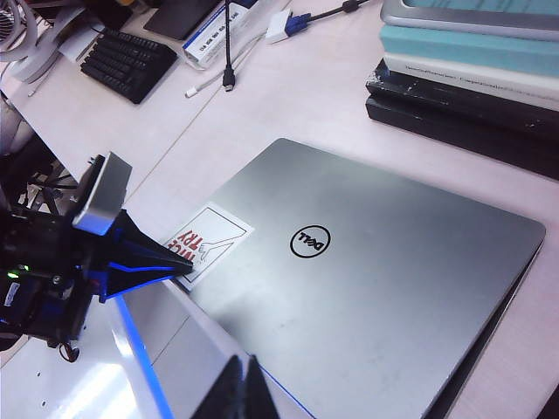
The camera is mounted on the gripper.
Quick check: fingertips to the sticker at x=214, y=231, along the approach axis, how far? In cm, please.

34.2 centimetres.

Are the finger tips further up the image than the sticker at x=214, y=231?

No.

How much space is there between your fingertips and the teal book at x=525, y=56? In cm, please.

33.6 centimetres.

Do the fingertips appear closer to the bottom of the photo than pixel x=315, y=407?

No.

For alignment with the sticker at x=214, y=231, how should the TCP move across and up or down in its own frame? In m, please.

Left: 0.085 metres, down: 0.201 metres.

